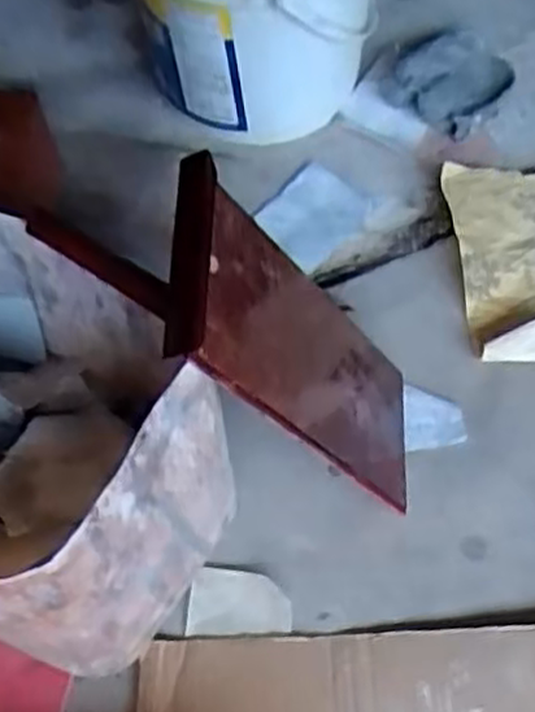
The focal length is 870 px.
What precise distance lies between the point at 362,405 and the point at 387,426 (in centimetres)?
4.2

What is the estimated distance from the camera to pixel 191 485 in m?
0.48

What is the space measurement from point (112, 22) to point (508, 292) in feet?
1.47

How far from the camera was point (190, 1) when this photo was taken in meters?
0.63

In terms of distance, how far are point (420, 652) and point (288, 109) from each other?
46.8 cm

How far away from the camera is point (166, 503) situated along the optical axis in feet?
1.49

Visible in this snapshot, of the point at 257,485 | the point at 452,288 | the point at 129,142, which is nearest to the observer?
the point at 257,485

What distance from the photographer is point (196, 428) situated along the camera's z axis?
445 millimetres

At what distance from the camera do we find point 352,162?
0.73 m

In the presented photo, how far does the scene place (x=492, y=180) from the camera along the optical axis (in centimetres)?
72.0

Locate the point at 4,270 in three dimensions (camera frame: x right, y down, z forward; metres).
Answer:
(-0.161, -0.050, 0.548)

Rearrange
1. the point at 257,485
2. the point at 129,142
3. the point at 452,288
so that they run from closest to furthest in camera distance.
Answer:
the point at 257,485 → the point at 452,288 → the point at 129,142

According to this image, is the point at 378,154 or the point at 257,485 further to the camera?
the point at 378,154

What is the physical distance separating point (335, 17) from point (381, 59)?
0.12 meters

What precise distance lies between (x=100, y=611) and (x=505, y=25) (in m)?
0.63

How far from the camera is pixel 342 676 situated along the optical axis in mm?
522

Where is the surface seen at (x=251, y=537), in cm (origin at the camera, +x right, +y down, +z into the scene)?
(-1.1, 12.9, 59.9)

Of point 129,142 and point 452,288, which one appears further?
point 129,142

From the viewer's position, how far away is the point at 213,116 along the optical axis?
75.5 cm

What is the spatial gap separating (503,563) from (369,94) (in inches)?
16.22

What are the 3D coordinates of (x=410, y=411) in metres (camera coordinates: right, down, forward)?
(0.104, 0.042, 0.624)

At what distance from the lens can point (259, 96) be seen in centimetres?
73.8
